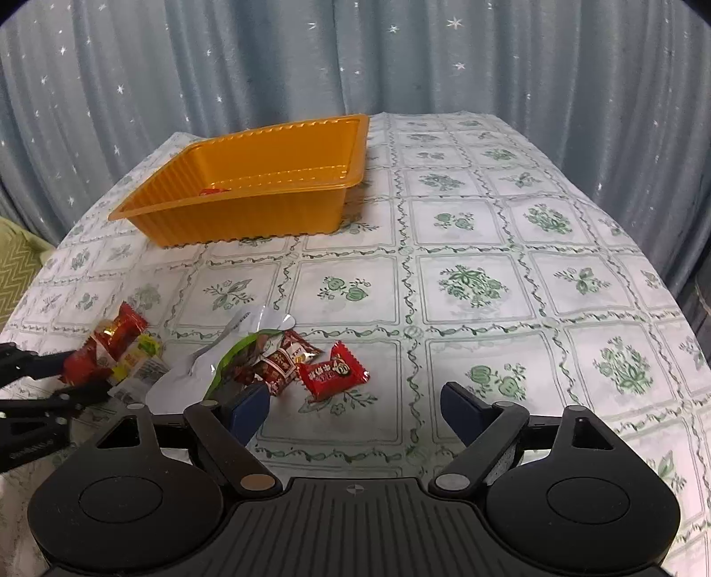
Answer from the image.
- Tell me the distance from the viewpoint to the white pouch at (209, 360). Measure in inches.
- 7.4 inches
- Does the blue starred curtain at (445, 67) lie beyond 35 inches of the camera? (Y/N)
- N
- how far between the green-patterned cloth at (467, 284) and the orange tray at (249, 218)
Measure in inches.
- 7.8 inches
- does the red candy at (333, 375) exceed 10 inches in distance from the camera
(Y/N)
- N
